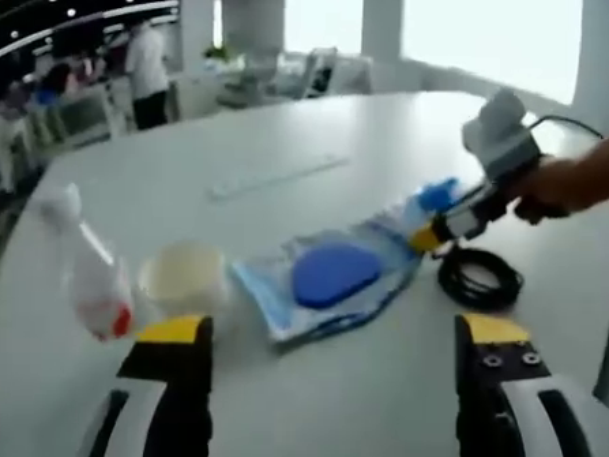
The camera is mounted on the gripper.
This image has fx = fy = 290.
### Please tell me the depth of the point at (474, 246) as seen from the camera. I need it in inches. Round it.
Around 14 inches.

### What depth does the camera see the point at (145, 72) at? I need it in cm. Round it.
Around 188 centimetres.

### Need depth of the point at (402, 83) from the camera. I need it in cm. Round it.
It's 249 centimetres away.

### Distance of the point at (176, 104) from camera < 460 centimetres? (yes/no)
yes

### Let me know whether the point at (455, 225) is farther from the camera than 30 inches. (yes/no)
no

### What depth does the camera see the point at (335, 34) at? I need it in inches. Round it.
I'd say 120 inches.

